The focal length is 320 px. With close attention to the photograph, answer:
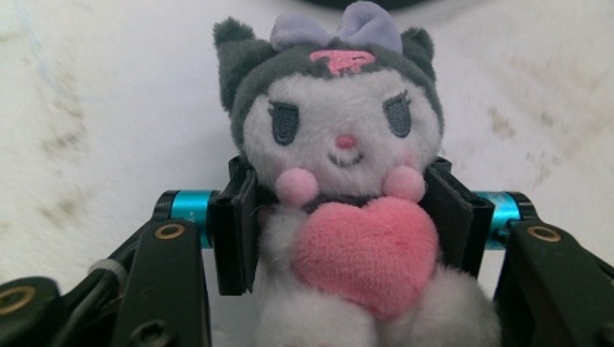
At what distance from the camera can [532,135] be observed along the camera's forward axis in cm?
17.5

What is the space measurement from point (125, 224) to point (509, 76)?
0.23 metres

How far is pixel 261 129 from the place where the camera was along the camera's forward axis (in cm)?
8.4

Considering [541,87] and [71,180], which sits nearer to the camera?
[71,180]

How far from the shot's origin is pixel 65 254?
12.4 centimetres

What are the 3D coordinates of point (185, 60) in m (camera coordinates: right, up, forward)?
(-0.073, 0.068, 0.190)

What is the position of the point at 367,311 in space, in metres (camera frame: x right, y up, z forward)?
(0.013, -0.029, 0.066)

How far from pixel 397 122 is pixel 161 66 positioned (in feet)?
0.51

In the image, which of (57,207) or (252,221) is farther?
(57,207)

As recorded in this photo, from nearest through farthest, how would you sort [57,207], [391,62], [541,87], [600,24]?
[391,62] < [57,207] < [541,87] < [600,24]

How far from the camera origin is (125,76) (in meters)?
0.18

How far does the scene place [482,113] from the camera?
182 millimetres

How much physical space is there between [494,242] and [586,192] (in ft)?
0.39

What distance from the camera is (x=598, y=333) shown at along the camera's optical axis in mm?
46

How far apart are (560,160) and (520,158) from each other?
0.073 feet

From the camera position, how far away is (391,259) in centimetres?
6.6

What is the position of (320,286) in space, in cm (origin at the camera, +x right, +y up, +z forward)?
(0.3, -2.4, 6.8)

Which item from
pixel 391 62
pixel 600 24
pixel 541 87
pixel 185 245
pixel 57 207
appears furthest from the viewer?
pixel 600 24

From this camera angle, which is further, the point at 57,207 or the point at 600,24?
the point at 600,24

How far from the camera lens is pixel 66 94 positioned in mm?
169

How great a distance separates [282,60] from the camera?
0.09 m

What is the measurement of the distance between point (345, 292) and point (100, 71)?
189mm

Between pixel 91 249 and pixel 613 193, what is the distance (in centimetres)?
24.0
